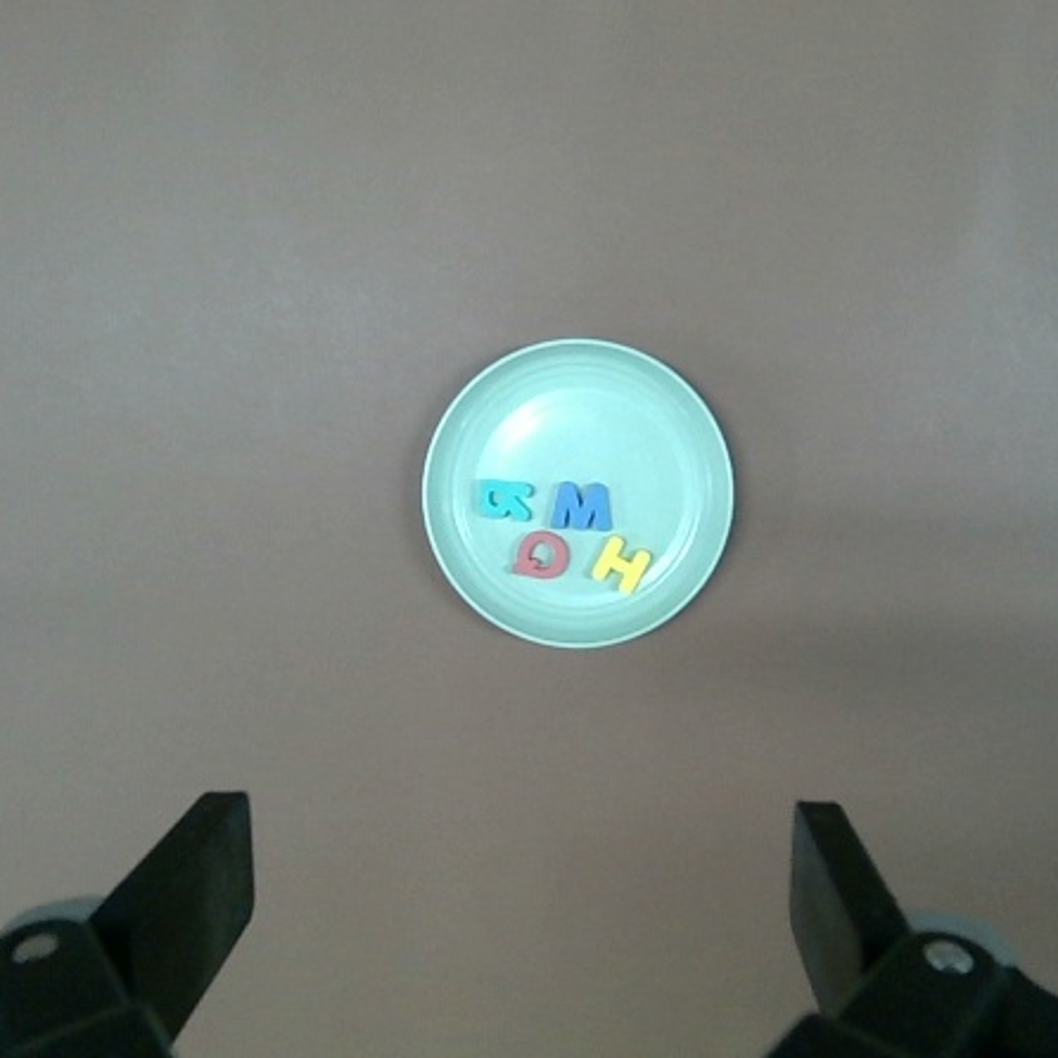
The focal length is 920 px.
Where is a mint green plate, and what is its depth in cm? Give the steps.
Position in the image: (577, 482)
Edges: (423, 493), (731, 493)
Apparent span = 731 − 423 = 308 px
Actual span ≈ 19.9 cm
Distance = focal length × actual span ÷ apparent span = 920 × 19.9 ÷ 308 = 59.4 cm
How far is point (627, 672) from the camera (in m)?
0.629
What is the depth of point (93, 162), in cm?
59.6
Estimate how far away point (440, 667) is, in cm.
62.9
